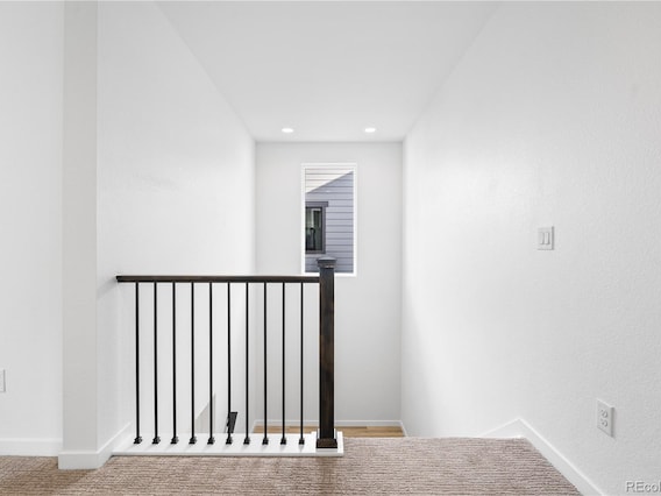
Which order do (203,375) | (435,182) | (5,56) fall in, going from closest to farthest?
(5,56), (203,375), (435,182)

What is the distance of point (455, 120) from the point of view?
3230 mm

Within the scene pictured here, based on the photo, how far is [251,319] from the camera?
530 cm

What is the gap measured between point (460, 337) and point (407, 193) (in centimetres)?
236

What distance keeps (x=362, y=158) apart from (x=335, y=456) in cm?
415

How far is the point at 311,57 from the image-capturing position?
301cm

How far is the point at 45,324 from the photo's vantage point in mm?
2038

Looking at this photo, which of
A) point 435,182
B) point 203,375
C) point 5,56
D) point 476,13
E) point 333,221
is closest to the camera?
point 5,56

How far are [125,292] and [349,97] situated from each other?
2629 millimetres

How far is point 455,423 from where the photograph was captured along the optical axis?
3195mm

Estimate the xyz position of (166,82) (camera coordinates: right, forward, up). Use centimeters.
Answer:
(-99, 259, 101)

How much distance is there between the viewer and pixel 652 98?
130cm

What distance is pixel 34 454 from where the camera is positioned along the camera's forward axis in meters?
2.02

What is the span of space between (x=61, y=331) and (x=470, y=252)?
242cm

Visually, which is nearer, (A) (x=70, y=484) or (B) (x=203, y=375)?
(A) (x=70, y=484)

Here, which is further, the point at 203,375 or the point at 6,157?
the point at 203,375

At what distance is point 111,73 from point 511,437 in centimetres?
266

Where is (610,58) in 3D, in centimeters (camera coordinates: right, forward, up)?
(98, 149, 66)

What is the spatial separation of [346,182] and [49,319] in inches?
160

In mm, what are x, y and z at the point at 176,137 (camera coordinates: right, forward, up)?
(-990, 2733, 706)

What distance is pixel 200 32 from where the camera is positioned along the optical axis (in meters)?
2.68

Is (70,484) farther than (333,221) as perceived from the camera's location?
No

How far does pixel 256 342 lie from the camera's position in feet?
17.8
